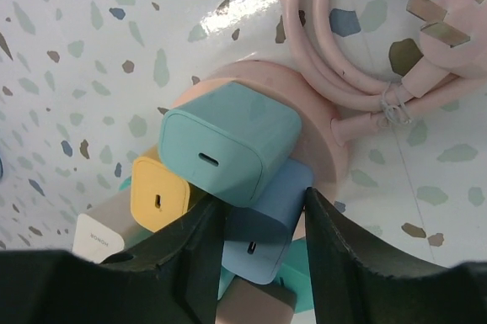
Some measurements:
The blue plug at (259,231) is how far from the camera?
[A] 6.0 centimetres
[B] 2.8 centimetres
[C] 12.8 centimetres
[C]
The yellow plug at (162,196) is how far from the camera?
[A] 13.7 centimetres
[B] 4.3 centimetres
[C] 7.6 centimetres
[A]
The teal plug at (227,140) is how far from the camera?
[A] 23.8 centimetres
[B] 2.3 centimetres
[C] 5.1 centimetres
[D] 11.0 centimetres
[D]
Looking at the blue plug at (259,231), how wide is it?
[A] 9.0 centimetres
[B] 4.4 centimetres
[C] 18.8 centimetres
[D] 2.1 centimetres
[D]
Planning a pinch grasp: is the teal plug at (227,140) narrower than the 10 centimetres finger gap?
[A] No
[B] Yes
[B]
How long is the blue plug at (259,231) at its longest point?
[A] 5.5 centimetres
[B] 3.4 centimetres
[A]
